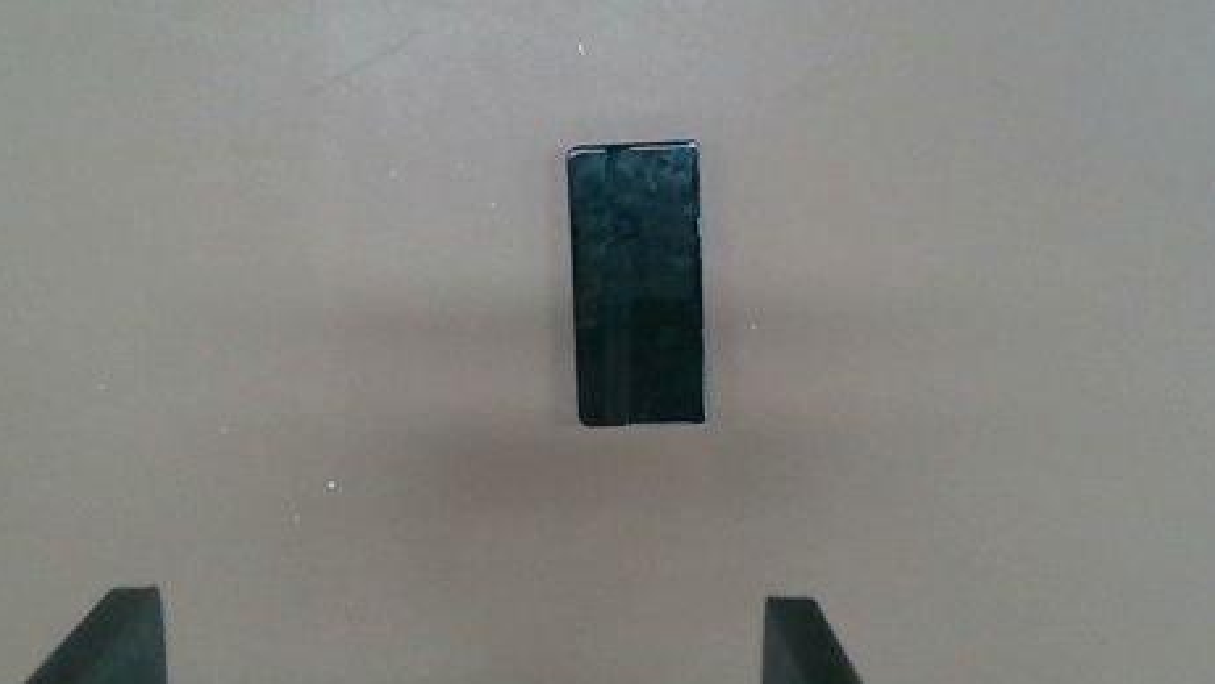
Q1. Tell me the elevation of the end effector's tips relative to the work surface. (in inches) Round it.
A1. 16 inches

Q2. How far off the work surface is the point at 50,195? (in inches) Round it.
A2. 0 inches

